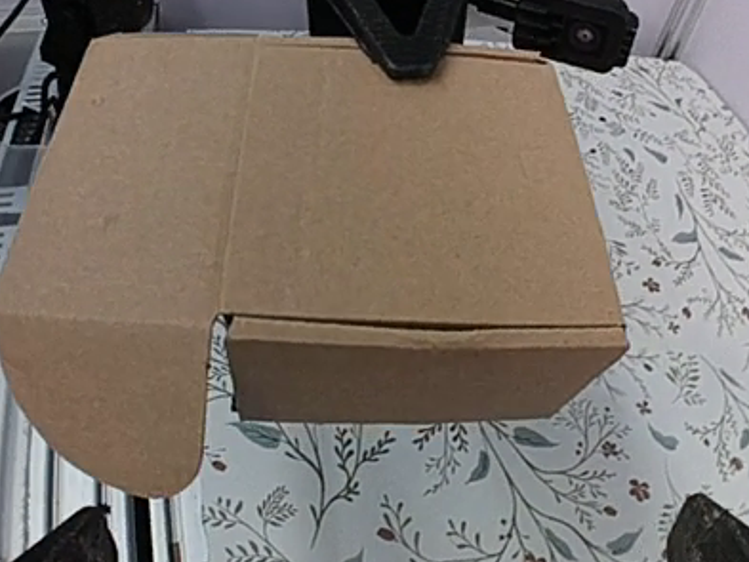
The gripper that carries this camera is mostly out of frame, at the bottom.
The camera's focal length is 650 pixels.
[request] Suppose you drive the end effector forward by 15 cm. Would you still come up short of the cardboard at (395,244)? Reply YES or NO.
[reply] NO
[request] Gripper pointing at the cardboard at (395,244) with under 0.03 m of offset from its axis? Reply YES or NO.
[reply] YES
